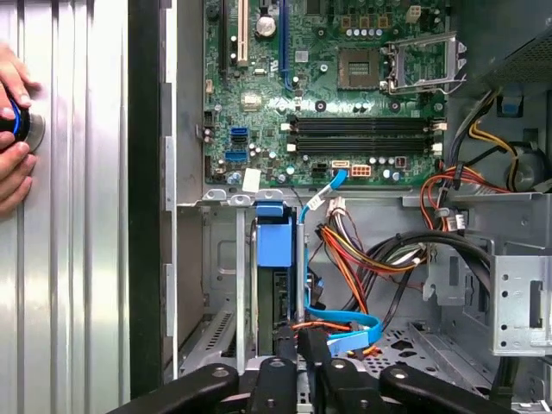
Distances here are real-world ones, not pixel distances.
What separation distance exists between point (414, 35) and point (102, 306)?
1.471ft

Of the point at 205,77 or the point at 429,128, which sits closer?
the point at 429,128

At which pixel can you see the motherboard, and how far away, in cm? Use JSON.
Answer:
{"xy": [345, 86], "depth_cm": 35.2}

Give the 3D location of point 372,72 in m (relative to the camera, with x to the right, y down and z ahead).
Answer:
(0.100, -0.144, 0.351)

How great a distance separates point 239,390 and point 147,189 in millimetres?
134

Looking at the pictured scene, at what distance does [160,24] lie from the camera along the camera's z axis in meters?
0.201

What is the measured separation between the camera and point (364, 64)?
35.2cm

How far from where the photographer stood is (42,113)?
1.260 ft

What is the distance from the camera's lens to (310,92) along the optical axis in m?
0.356

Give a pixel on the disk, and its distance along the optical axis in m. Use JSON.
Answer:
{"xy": [274, 246], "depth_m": 0.216}

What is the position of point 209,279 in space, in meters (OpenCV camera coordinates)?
(-0.074, 0.075, 0.376)

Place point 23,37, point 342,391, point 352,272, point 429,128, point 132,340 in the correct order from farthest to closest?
point 23,37 → point 429,128 → point 352,272 → point 132,340 → point 342,391

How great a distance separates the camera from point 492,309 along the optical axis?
0.207m

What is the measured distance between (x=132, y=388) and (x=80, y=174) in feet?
0.886

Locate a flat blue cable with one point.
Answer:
(345, 316)

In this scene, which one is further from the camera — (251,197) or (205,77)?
(205,77)

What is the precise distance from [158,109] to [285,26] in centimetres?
21.4

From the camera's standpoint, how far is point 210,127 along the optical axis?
0.356 meters

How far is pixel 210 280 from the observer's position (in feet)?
1.233

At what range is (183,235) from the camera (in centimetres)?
30.2
